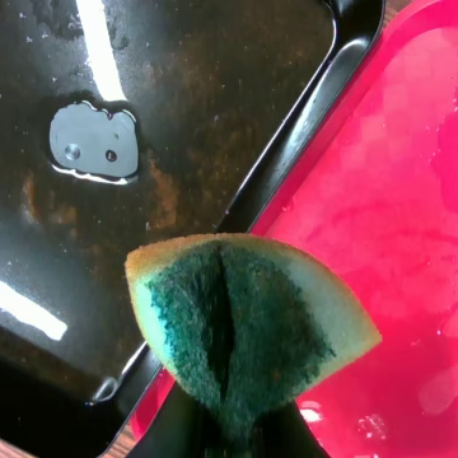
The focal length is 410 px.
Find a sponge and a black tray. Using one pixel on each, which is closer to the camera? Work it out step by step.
Sponge: pixel (255, 323), depth: about 7.1 cm
Black tray: pixel (55, 409), depth: about 23.2 cm
Depths: 7.1 < 23.2
Closer: sponge
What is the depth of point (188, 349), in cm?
6.8
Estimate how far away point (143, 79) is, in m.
0.205
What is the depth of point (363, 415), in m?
0.246
